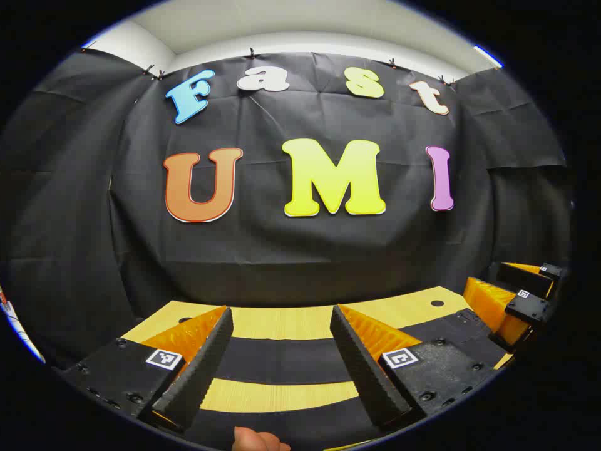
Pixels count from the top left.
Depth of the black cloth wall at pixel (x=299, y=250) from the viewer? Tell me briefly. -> Depth: 612 millimetres.
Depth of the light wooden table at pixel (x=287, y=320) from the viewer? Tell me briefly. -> Depth: 531 millimetres.
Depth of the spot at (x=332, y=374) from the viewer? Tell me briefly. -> Depth: 281 millimetres.
